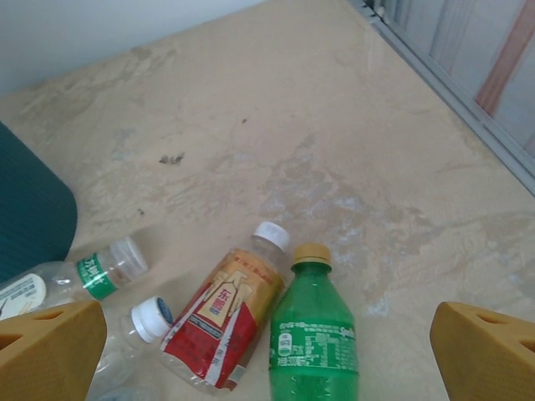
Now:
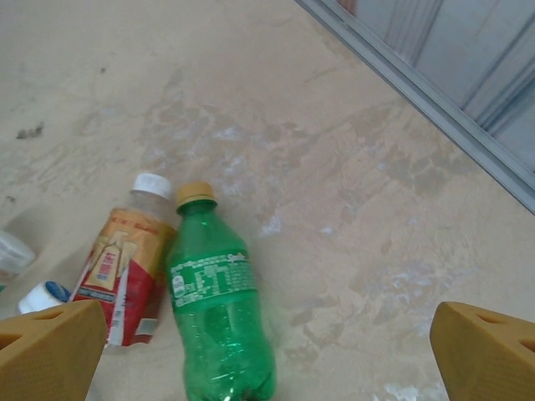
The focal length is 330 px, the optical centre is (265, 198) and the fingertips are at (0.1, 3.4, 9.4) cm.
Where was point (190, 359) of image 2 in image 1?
out of view
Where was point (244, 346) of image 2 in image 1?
out of view
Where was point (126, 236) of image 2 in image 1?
[244, 278]
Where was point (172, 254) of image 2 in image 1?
[282, 309]
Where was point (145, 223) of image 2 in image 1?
[263, 270]
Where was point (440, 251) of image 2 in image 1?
out of view
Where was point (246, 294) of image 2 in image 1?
[350, 375]
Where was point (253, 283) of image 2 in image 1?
[357, 365]
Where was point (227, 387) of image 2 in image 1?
out of view
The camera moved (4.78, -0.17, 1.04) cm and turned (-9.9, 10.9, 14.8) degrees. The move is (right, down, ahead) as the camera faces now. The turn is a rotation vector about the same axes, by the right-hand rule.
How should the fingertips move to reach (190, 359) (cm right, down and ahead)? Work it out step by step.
In image 1: out of view, so can't triangulate
Depth by eye ≈ 21.0 cm
Right of the camera = (x − centre x) × depth / focal length = (190 − 265) × 21.0 / 330 = -4.8 cm
Down from the camera = (y − centre y) × depth / focal length = (359 − 198) × 21.0 / 330 = 10.2 cm
Offset = (right, down, depth) − fingertips = (-4.8, 10.2, 21.0) − (0.1, 3.4, 9.4) = (-4.9, 6.8, 11.6) cm
Between the fingers? no
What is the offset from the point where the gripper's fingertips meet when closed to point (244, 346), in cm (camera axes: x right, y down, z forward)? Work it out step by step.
In image 1: out of view, so can't triangulate
Depth by eye ≈ 21.1 cm
Right of the camera = (x − centre x) × depth / focal length = (244 − 265) × 21.1 / 330 = -1.3 cm
Down from the camera = (y − centre y) × depth / focal length = (346 − 198) × 21.1 / 330 = 9.5 cm
Offset = (right, down, depth) − fingertips = (-1.3, 9.5, 21.1) − (0.1, 3.4, 9.4) = (-1.4, 6.1, 11.7) cm
Between the fingers? no
